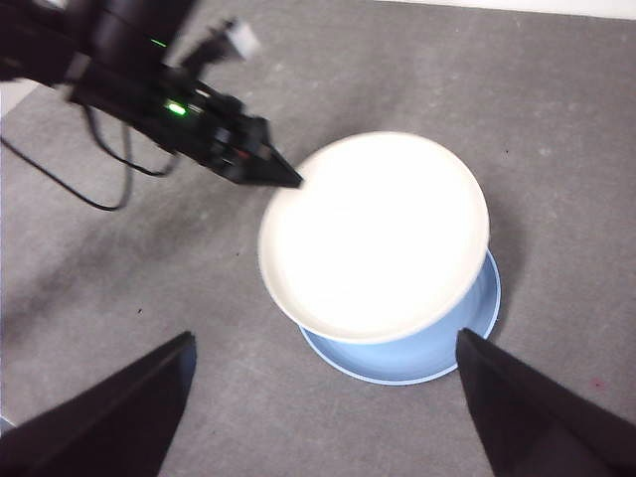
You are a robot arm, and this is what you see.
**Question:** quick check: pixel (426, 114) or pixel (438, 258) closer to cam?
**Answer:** pixel (438, 258)

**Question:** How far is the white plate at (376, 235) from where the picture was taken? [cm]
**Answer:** 40.1

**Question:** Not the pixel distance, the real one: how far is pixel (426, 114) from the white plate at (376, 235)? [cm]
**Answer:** 26.5

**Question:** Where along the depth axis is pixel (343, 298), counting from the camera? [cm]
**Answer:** 38.2

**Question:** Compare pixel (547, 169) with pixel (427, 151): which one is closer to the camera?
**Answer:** pixel (427, 151)

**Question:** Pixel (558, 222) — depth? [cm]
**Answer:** 47.0

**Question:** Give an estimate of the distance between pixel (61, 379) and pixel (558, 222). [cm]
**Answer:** 54.2

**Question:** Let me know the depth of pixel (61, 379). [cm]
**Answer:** 46.6

